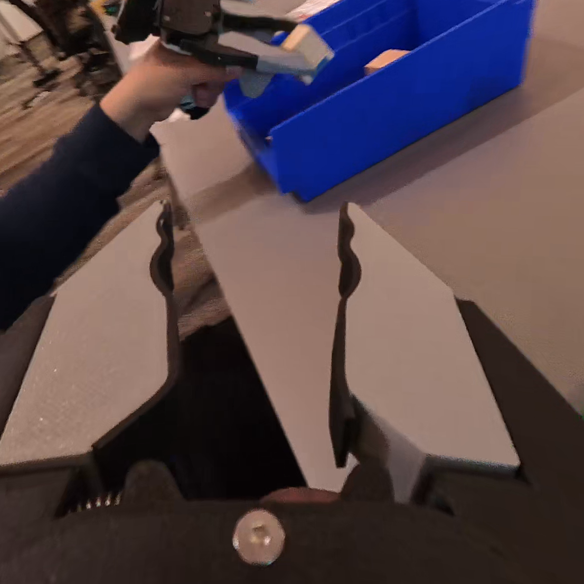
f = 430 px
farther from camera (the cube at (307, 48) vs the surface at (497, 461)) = cube at (307, 48)
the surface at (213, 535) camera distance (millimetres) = 53
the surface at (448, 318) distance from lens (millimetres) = 91
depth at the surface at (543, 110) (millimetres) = 415
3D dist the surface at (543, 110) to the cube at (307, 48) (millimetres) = 236
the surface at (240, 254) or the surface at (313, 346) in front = surface at (313, 346)
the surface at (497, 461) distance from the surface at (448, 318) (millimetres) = 30
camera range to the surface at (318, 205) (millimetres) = 440
